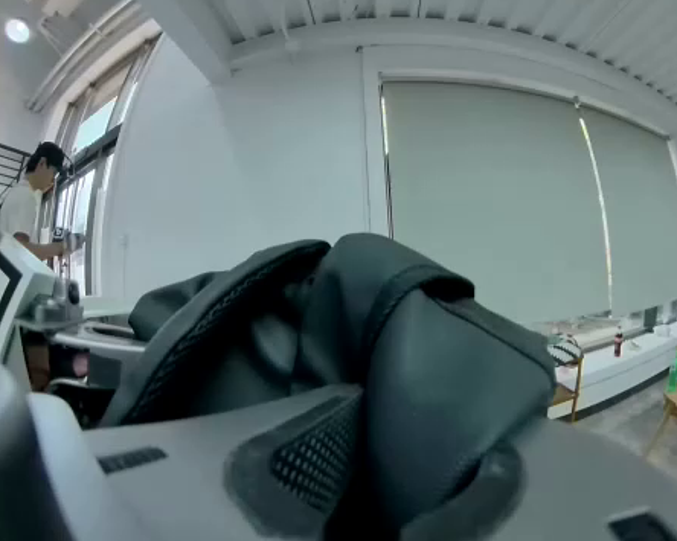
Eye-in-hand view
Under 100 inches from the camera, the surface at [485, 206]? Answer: yes
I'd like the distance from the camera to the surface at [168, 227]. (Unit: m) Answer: Along the camera's viewing axis, the surface at [168, 227] is 1.414 meters out.
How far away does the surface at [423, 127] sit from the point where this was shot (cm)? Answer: In camera coordinates, the surface at [423, 127] has a depth of 119.4 centimeters.
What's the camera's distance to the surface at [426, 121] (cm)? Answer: The surface at [426, 121] has a depth from the camera of 118.9 centimeters.
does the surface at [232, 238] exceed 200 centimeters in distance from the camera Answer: no
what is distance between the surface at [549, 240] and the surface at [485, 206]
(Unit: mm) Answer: The distance separating the surface at [549, 240] and the surface at [485, 206] is roughly 483 millimeters.
